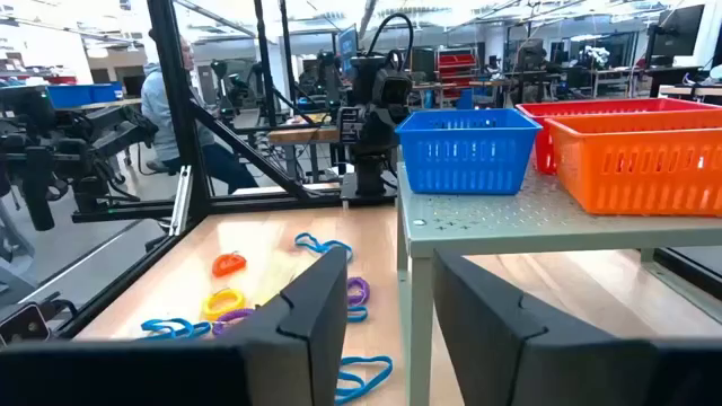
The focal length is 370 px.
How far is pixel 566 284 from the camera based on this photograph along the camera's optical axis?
44.9cm

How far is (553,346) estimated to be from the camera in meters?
0.054

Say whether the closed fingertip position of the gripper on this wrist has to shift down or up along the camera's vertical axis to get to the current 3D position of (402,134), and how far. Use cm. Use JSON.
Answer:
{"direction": "up", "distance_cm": 7.2}

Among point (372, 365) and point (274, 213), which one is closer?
point (372, 365)

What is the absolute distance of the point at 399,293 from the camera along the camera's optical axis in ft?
1.478

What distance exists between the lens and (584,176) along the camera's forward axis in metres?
0.245

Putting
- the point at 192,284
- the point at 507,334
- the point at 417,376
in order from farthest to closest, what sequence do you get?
the point at 192,284 > the point at 417,376 > the point at 507,334

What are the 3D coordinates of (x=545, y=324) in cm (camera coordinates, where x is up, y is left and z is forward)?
(-2.1, -3.2, 6.2)

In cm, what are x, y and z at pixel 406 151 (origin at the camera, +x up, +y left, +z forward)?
(4.0, -3.9, 30.4)

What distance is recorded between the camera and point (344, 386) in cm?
33.8

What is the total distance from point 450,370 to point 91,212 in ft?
2.666

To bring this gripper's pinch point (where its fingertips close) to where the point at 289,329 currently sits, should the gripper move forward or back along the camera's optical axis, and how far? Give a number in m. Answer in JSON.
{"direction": "back", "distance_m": 0.049}

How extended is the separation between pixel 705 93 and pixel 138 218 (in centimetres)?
373.1

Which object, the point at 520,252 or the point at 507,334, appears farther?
the point at 520,252

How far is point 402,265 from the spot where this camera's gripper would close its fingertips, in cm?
39.7

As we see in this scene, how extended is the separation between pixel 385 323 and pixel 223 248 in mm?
334

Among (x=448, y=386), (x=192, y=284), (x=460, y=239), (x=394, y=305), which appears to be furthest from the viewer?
(x=192, y=284)

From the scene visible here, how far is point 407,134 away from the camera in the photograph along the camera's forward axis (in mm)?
297

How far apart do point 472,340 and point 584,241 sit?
187 millimetres

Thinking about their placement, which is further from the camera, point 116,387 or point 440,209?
point 440,209

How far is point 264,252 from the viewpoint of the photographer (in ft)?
1.925

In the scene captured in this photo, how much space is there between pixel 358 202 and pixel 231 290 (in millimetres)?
341

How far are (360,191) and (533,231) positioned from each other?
535 millimetres

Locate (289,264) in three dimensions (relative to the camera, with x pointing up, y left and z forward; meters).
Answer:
(-0.094, 0.103, 0.538)

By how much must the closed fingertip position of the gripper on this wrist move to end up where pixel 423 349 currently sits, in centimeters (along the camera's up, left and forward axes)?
(-8.8, -3.5, 15.3)

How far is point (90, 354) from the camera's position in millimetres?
34

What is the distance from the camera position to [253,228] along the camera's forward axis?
68.7 cm
